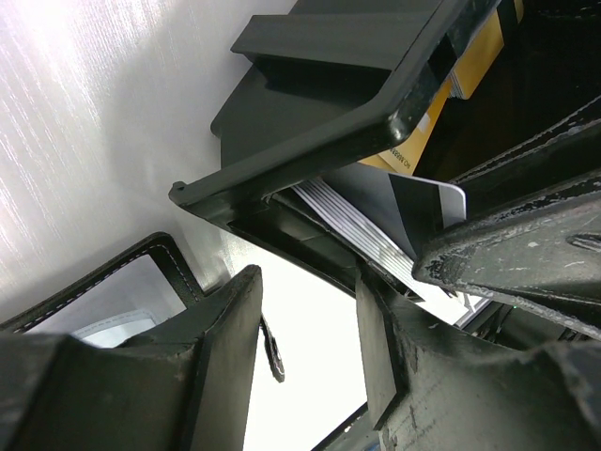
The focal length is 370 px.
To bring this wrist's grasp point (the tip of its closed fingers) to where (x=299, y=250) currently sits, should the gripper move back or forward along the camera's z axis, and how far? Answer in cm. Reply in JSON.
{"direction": "back", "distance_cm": 2.8}

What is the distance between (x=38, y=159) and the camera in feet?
0.333

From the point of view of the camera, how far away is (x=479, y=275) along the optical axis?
9.4 cm

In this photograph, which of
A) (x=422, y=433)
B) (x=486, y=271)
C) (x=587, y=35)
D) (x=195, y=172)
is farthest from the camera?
(x=587, y=35)

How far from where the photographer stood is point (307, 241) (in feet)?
0.393

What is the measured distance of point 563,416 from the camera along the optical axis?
3.3 cm

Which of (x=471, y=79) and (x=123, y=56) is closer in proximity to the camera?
(x=123, y=56)

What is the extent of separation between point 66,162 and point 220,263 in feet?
0.224

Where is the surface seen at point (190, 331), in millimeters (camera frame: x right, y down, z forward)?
(-26, 23, 81)

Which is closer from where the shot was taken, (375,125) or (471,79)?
(375,125)

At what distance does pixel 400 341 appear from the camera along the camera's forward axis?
77 mm

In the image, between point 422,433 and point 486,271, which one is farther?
point 486,271

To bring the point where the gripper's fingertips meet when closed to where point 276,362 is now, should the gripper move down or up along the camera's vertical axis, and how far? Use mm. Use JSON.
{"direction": "down", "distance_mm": 56}

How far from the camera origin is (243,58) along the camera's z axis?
0.412 ft

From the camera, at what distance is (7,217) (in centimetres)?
10.3

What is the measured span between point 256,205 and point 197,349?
0.141 feet

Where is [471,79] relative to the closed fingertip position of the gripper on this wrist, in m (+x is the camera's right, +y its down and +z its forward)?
(0.082, -0.092, 0.031)

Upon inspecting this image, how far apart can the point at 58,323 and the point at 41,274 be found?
18 mm

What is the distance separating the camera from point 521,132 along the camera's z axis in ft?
0.589

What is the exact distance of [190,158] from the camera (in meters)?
0.128

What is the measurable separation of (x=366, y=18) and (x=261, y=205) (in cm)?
5.5

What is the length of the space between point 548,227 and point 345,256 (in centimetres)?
6.6

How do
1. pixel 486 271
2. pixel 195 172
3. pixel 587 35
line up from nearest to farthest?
pixel 486 271, pixel 195 172, pixel 587 35

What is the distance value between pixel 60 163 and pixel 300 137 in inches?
2.87

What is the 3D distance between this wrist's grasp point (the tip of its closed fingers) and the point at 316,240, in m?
0.033

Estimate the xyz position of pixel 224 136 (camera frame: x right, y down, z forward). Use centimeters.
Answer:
(-2.5, -2.8, 11.4)

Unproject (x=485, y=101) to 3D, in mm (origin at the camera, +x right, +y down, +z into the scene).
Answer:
(92, -64, 186)
